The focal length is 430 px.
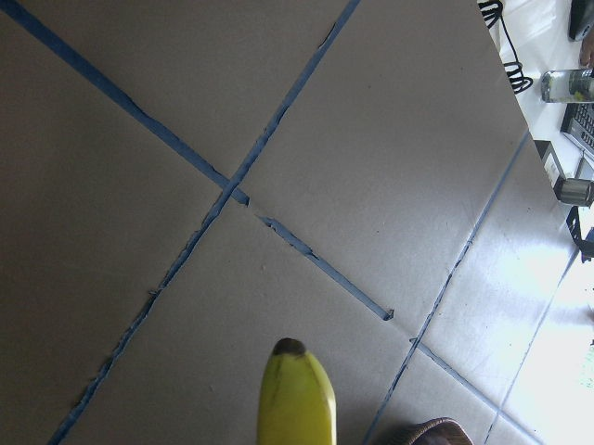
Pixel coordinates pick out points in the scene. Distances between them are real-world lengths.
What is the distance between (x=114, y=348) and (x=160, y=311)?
4.5cm

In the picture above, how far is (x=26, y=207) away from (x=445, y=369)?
635 millimetres

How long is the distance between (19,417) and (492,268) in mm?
678

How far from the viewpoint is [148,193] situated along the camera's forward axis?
1.118 feet

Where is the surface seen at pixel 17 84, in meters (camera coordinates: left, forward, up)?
(0.179, 0.274, 0.090)

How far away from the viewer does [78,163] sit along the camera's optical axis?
305 mm

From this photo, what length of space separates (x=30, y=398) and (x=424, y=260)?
475mm

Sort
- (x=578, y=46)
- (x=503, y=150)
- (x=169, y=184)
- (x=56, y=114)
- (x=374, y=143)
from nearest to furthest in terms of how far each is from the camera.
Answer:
(x=56, y=114) < (x=169, y=184) < (x=374, y=143) < (x=503, y=150) < (x=578, y=46)

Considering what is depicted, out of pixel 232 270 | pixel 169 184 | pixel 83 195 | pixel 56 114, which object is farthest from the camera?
pixel 232 270

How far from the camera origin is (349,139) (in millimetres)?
464

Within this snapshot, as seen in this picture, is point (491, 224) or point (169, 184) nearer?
point (169, 184)

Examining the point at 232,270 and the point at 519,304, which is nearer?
the point at 232,270

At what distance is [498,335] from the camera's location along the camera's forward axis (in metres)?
0.801

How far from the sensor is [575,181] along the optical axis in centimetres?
92.4

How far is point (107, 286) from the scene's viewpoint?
1.099 feet

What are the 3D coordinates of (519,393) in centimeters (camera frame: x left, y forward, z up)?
(-47.6, 92.5, -36.3)

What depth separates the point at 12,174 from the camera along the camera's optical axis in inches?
11.11

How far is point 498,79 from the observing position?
0.626 metres

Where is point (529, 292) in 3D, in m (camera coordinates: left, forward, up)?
(-0.458, 0.852, -0.134)

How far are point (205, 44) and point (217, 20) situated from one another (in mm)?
22

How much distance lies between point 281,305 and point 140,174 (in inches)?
7.88

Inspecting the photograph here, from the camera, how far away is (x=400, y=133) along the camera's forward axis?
0.515 meters
